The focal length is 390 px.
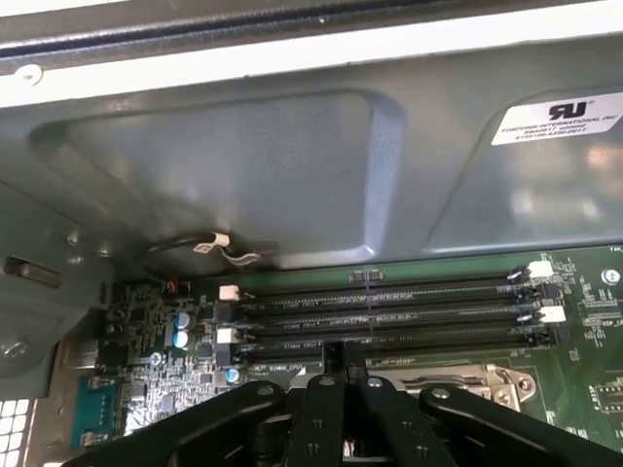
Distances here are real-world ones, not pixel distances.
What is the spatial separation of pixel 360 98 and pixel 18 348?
144 mm

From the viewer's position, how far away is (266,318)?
0.194 metres

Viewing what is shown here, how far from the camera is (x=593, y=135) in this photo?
10.1 cm

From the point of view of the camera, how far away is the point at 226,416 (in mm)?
93

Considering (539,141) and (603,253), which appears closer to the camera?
(539,141)

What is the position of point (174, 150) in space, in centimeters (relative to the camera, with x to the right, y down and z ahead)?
(-3.7, -2.4, 10.3)

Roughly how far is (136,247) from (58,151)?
0.070 m

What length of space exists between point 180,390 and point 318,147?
146 mm

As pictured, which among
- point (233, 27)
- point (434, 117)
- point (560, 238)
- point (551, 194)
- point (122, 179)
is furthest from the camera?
point (560, 238)

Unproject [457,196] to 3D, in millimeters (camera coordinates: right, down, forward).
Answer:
(50, -14, 132)

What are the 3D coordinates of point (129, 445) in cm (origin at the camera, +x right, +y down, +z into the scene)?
(-3.9, 4.4, 8.0)

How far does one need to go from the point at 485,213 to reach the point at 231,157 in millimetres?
100

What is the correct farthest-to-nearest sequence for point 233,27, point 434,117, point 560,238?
point 560,238 > point 434,117 > point 233,27

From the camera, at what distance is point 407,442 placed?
8.1cm

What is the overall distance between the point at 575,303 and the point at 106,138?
0.207 metres

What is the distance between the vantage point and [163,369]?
19.3cm

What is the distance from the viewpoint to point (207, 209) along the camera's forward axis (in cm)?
14.0

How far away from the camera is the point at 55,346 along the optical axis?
0.172m

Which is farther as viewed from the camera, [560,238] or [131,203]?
[560,238]

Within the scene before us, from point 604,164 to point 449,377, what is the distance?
11.0 centimetres

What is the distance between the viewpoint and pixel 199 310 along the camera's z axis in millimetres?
201

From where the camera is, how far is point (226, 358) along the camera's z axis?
175 mm

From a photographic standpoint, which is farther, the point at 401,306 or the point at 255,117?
the point at 401,306
